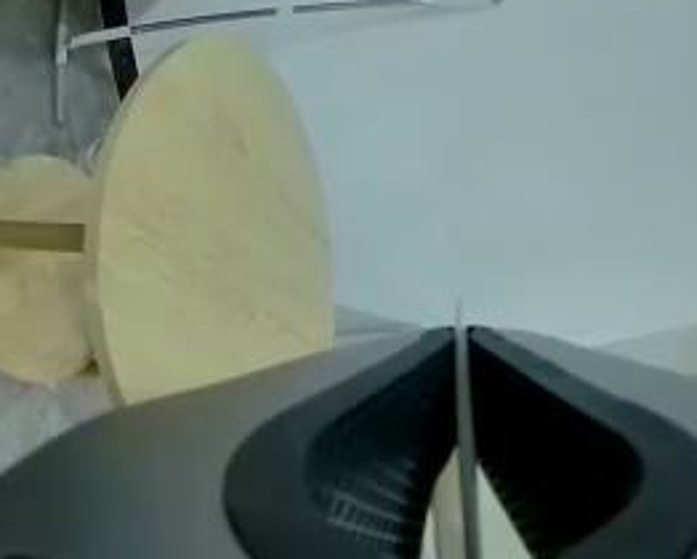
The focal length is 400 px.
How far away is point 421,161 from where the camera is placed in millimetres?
1016

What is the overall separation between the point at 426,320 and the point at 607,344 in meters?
0.689

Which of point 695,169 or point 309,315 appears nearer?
point 309,315

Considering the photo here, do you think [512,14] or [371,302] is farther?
[371,302]

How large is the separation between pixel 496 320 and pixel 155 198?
1.200 meters

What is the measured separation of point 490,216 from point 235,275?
0.832 metres

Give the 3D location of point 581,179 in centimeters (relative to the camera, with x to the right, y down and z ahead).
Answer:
(64.0, -24.9, 96.7)

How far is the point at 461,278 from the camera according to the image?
1228 mm

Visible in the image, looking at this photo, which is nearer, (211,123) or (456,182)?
(211,123)

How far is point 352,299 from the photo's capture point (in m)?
1.342

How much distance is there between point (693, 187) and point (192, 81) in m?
1.315

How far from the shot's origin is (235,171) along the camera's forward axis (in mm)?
456

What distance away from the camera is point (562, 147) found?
92.2cm

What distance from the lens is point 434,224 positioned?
1128 mm

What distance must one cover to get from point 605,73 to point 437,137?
0.482 metres

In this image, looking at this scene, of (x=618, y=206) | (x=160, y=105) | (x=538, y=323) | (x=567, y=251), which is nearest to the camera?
(x=160, y=105)

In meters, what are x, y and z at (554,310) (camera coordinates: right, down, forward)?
(0.669, 0.134, 1.260)

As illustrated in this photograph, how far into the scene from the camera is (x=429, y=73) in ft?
2.856

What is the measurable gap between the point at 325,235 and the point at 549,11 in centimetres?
74.2

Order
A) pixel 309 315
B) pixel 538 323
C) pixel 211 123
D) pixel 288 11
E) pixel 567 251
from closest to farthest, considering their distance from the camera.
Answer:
pixel 211 123 < pixel 309 315 < pixel 288 11 < pixel 567 251 < pixel 538 323

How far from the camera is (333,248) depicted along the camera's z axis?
4.050 feet

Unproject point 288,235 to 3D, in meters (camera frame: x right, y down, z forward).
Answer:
(-0.090, -0.063, 0.619)

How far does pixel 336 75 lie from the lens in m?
0.920
